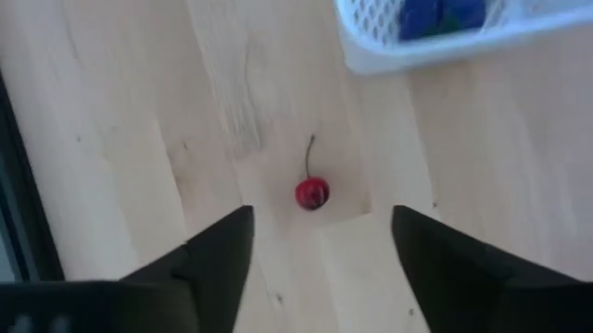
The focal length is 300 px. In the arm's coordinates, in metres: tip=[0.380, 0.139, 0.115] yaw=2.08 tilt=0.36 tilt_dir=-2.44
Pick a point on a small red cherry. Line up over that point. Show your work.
Small red cherry: at (311, 193)
Spot straight below the gripper: (324, 197)
Offset right in the image ≈ -0.009 m
Offset up in the image ≈ 0.003 m
Image right, in the arm's axes = (cos(yaw), sin(yaw)) = (cos(2.08), sin(2.08)) = (-0.487, 0.873)
Image up, in the arm's axes = (-sin(yaw), cos(yaw)) = (-0.873, -0.487)
Move = offset right × image right + offset up × image up = -0.009 × (-0.487, 0.873) + 0.003 × (-0.873, -0.487) = (0.002, -0.009) m
Target = tip + move = (0.380, 0.139) + (0.002, -0.009) = (0.382, 0.130) m
Length of the move = √(0.002² + (-0.009)²) = 0.009 m
Lined up before the move (within 0.02 m)? 0.009 < 0.02, so yes
